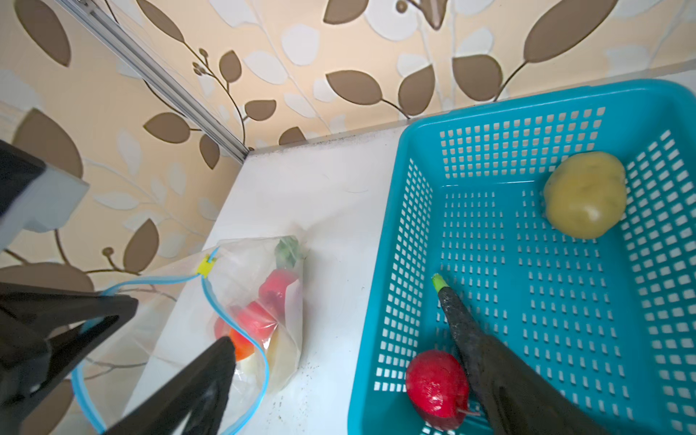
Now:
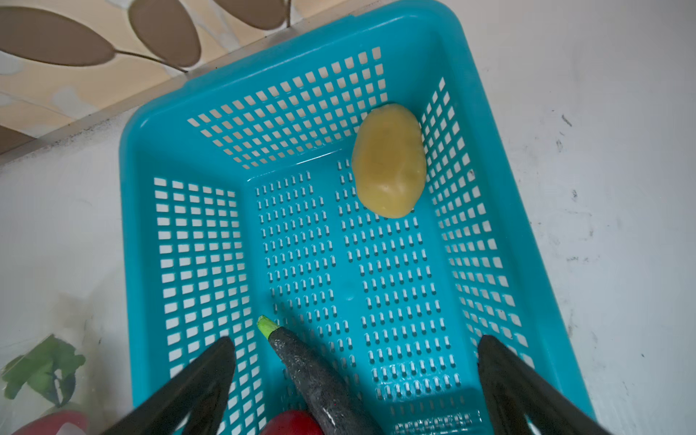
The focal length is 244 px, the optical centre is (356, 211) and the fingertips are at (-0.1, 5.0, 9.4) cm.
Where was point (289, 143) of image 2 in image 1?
[491, 165]
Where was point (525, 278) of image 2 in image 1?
out of view
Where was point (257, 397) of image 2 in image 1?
[415, 332]
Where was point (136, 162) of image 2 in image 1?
[407, 149]
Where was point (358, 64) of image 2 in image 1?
[580, 117]
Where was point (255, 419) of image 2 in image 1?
[412, 344]
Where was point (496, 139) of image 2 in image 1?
out of view
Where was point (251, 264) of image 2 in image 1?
[430, 242]
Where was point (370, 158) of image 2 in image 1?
[574, 184]
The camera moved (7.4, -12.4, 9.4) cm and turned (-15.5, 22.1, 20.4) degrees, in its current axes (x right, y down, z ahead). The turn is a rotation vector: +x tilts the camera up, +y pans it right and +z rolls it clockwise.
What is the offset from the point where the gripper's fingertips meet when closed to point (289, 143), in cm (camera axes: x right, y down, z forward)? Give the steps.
Same point in image 1: (491, 165)
Lens distortion: small
Without the rotation = (491, 165) rotated by (15.5, -22.1, -20.4) degrees = (360, 72)
Disparity in x = 360 - 289 = 71 px
Pixels from centre = 360 - 356 = 4 px
Depth = (focal length * move right - pixels from centre * move ahead) / disparity = (244 * 7.4 - 4 * 9.4) / 71 = (1805.6 - 37.6) / 71 = 1768 / 71 = 24.9 cm
Right of the camera: about -6.9 cm
Down from the camera: about -6.5 cm
From the fingertips = (right, down, depth) - fingertips = (-6.9, -6.5, 24.9) - (-0.1, 5.0, 9.4) = (-6.8, -11.5, 15.5) cm
Is that point where the fingertips would close? no
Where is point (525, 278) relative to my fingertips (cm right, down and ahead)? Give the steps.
Same point in image 1: out of view, so can't triangulate
Depth: about 13.1 cm
Right of the camera: about 9.0 cm
Down from the camera: about 3.4 cm
From the fingertips = (right, down, depth) - fingertips = (9.0, 3.4, 13.1) - (-0.1, 5.0, 9.4) = (9.1, -1.6, 3.7) cm
Is that point where the fingertips would close? no
